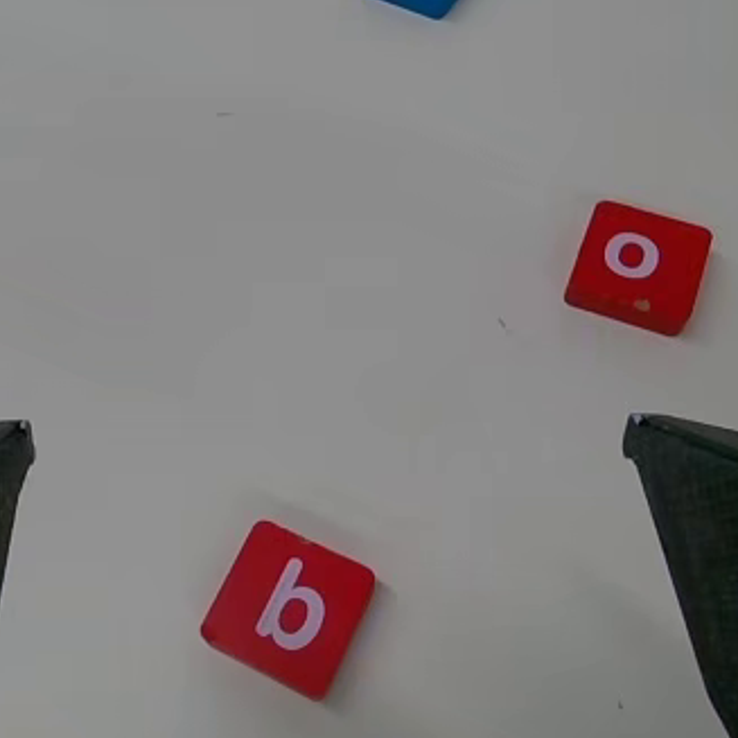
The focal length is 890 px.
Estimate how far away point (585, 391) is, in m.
0.221
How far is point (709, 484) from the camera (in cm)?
8.8
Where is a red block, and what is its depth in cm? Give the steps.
Pixel: (290, 603)
Edge pixels: (228, 577), (351, 639)
Span in pixels = sqrt((351 - 228)**2 + (639 - 577)**2) = 138 px
True span ~ 3.0 cm
Distance from the camera = focal length * true span / span in pixels = 890 * 3.0 / 138 = 19.3 cm
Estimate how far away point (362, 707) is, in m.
0.192
